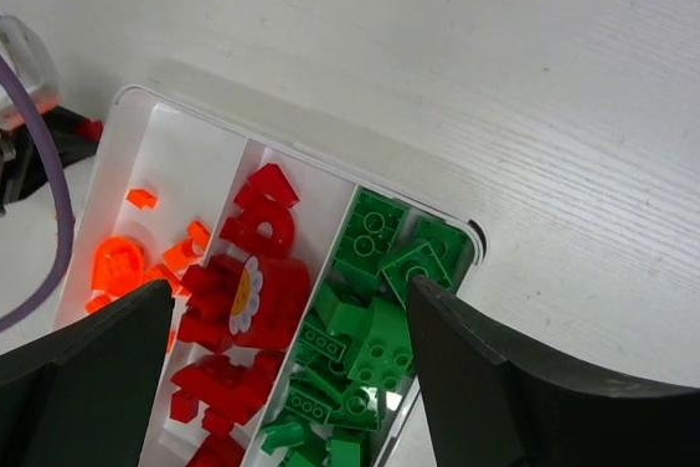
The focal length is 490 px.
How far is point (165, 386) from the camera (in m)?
0.379
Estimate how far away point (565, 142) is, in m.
0.297
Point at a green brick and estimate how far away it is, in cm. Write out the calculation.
Location: (415, 258)
Edge pixels: (391, 286), (438, 259)
Size in the image = sqrt((438 - 391)**2 + (286 - 259)**2) = 54 px
Physical size ~ 3.2 cm
Depth = focal length * physical size / size in the image = 490 * 3.2 / 54 = 29.0 cm
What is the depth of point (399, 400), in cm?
31.7
